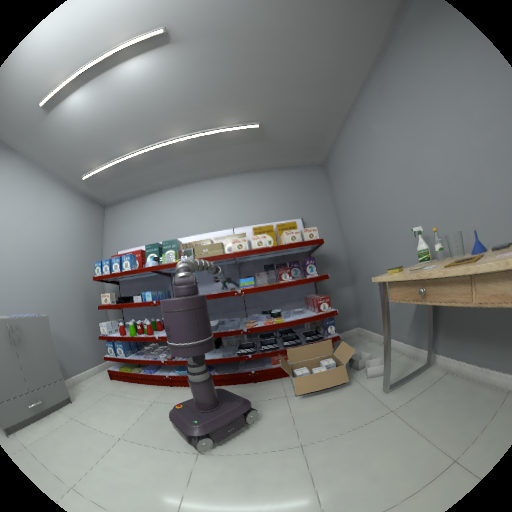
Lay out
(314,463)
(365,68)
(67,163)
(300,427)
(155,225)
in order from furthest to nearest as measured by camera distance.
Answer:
1. (155,225)
2. (67,163)
3. (365,68)
4. (300,427)
5. (314,463)

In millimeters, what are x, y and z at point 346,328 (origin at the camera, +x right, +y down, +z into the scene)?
(1240, 993, 2299)

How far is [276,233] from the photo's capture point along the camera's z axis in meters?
2.279

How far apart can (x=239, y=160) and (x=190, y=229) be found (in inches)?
44.94

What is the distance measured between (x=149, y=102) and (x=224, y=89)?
67.0 centimetres

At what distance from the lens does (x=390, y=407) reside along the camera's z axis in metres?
0.735

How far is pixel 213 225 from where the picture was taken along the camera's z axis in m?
2.487

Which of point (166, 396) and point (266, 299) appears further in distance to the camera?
point (266, 299)

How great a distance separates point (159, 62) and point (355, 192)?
92.59 inches

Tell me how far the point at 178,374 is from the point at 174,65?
2.760 m

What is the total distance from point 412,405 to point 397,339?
0.954m

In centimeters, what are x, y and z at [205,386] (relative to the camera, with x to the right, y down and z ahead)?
(-30.9, 79.9, 95.9)

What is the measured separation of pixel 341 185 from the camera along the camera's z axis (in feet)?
7.440

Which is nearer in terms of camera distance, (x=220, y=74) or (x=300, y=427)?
(x=300, y=427)

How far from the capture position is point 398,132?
1033mm

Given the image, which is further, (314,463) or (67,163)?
(67,163)

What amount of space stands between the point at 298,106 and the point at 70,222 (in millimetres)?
3130

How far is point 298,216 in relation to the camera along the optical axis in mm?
2518

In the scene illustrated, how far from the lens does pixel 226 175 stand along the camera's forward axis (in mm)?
2601

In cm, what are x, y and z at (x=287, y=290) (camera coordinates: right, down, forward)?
(38.5, 42.2, 229.9)

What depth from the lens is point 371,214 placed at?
69.58 inches

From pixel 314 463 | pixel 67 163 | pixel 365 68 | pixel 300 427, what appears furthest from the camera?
pixel 67 163

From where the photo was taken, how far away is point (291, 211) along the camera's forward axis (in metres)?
2.527
